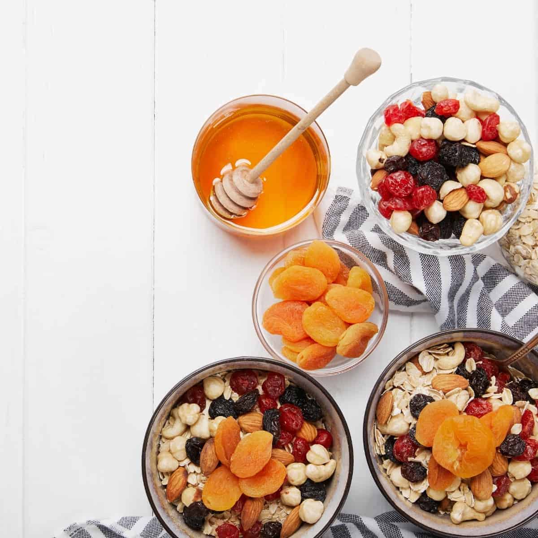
Prompt: Width across the glass bowl of dried apricot located at <320, 307>, please. Measure in centimetres.
Response: around 9.4 cm

Prompt: Checking: how far is the glass bowl of honey located at <249, 148> from my camera right now? Measure in centimetres.
Response: around 71.4 cm

Prompt: What's the camera's distance to the wooden honey dipper? Measure in centimetres.
Response: around 67.4 cm

Prompt: open gripper how much for the glass bowl of nut and berry mix located at <445, 166>? Measure in centimetres.
Response: around 11.6 cm

Prompt: What distance separates the clear glass bowl located at <374, 196> from the camera? Measure in centimetres.
Response: around 68.4 cm

Prompt: I'm about to grab the clear glass bowl located at <374, 196>. How wide is it? Measure in centimetres.
Response: around 12.0 cm

Prompt: Set the gripper width for the glass bowl of honey located at <249, 148>: how wide is it? Measure in centimetres.
Response: around 9.9 cm

